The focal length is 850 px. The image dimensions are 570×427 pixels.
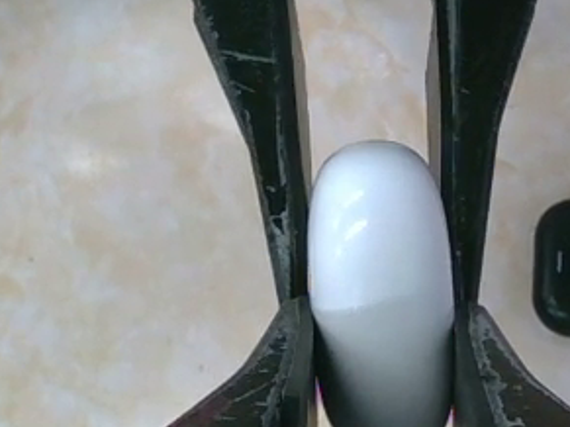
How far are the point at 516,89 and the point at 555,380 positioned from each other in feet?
0.504

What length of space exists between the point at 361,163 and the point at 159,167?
14.05 inches

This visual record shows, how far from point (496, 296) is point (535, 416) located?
0.332 metres

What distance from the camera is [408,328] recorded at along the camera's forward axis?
0.127 meters

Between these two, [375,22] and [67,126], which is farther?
[67,126]

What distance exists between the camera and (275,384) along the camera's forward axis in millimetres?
105

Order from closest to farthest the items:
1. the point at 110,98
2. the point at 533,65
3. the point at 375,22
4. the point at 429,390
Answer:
the point at 429,390 → the point at 533,65 → the point at 375,22 → the point at 110,98

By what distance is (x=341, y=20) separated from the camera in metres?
0.476

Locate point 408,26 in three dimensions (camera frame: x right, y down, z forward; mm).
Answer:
(69, -103, 464)

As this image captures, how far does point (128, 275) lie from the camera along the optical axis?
1.551 feet

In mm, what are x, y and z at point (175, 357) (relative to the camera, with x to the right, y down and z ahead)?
(-55, 74, 453)

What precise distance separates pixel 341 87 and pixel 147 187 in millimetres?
120

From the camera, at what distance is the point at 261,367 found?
0.370ft

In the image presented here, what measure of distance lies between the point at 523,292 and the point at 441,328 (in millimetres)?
298

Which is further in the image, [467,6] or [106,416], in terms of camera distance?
[106,416]

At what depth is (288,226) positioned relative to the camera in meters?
0.149

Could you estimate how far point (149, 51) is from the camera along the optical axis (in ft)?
1.655

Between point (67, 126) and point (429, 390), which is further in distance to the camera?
point (67, 126)

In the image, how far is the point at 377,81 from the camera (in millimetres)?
461

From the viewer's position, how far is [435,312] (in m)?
0.128

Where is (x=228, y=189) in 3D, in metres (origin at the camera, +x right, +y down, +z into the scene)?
(-0.029, -0.013, 0.469)

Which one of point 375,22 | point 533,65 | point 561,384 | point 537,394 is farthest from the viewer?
point 375,22
